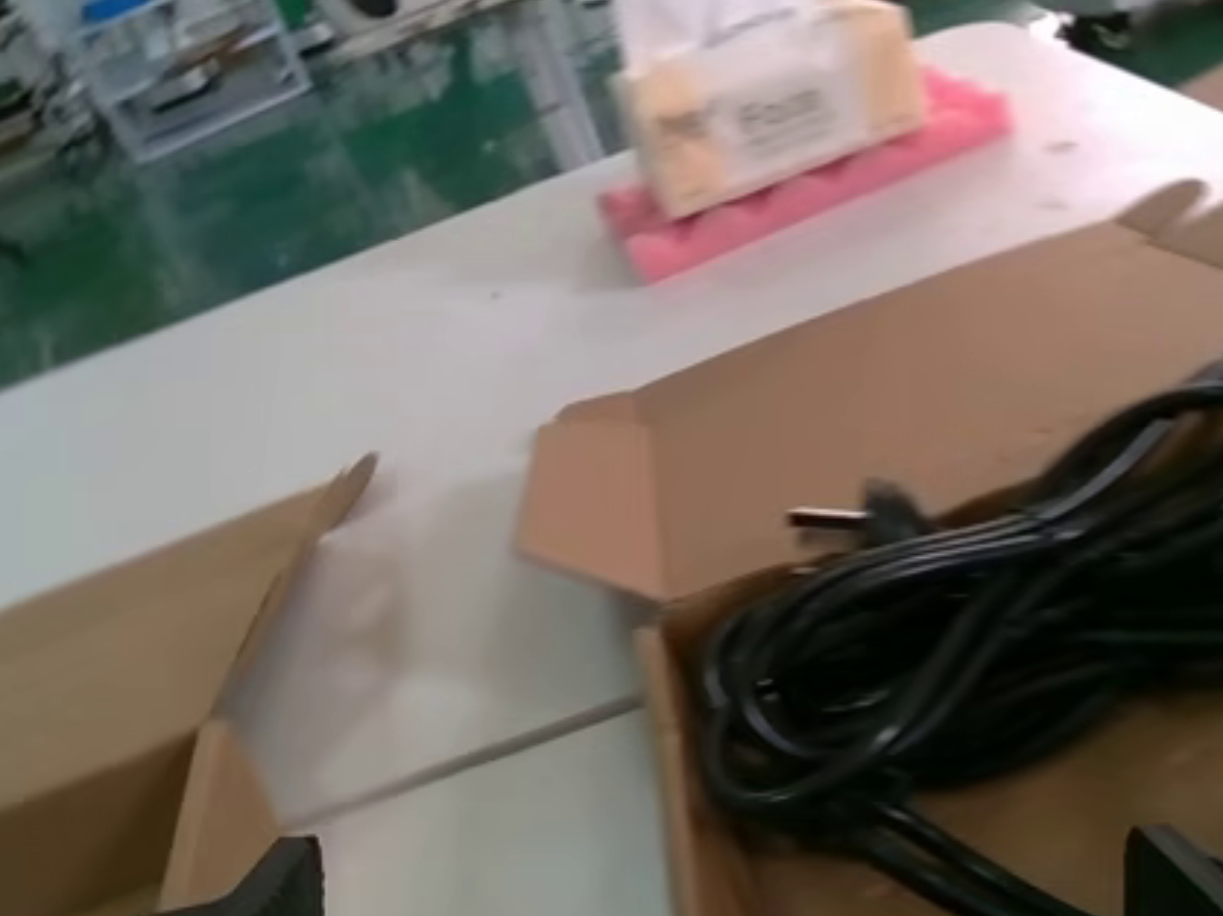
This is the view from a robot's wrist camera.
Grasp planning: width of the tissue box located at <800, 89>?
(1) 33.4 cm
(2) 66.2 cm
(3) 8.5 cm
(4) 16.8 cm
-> 3
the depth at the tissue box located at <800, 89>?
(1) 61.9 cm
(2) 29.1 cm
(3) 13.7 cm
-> 1
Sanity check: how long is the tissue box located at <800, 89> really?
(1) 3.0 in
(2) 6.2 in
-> 2
